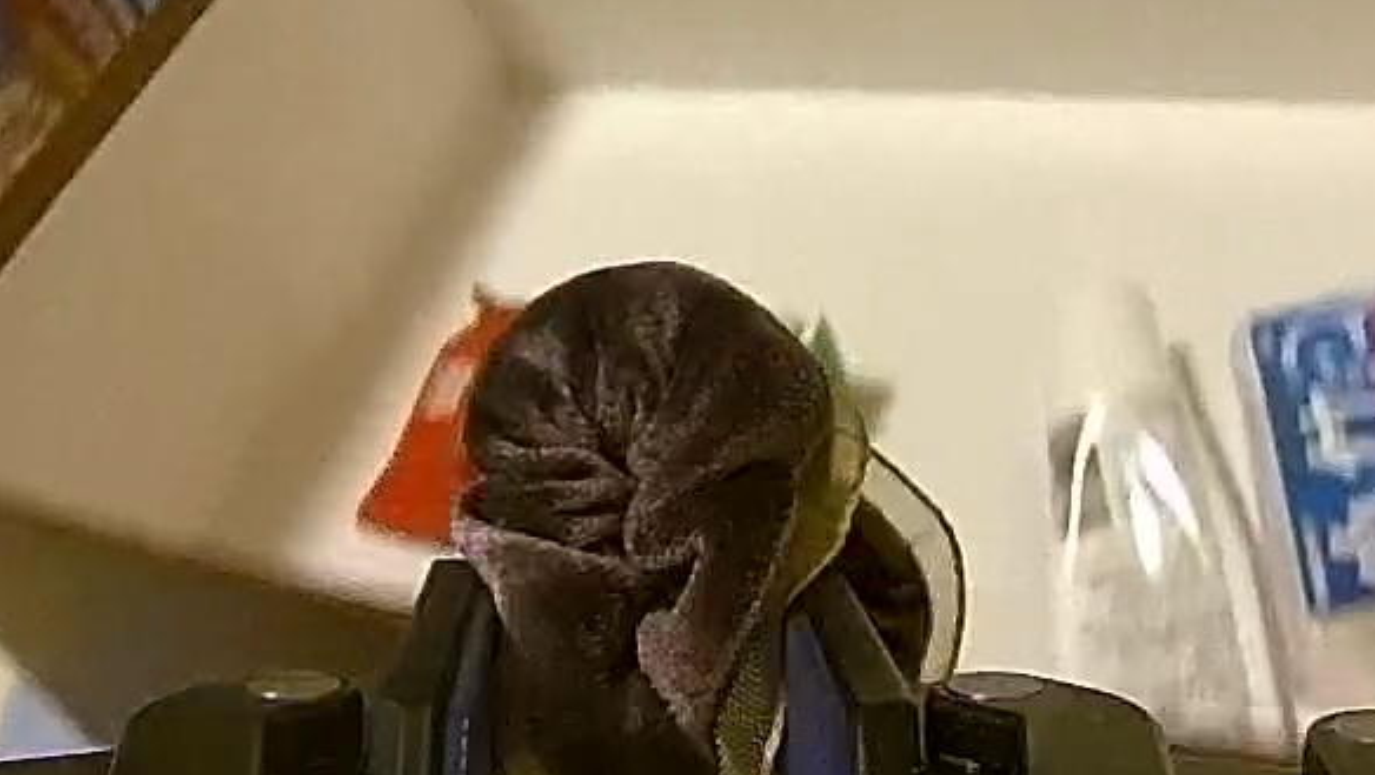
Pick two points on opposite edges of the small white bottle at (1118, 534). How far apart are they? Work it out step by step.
True size ≈ 3.8 cm
Endpoints: (1054, 551), (1237, 505)
Apparent size = √((1237 − 1054)² + (551 − 505)²) = 189 px
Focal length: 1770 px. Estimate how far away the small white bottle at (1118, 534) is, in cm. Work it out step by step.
Distance from the camera = focal length × true size / apparent size = 1770 × 3.8 / 189 = 35.6 cm
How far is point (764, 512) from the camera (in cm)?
13.2
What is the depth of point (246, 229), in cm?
44.5
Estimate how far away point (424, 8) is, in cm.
50.8
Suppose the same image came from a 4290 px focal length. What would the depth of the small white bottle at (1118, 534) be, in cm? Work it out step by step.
Distance from the camera = focal length × true size / apparent size = 4290 × 3.8 / 189 = 86.3 cm
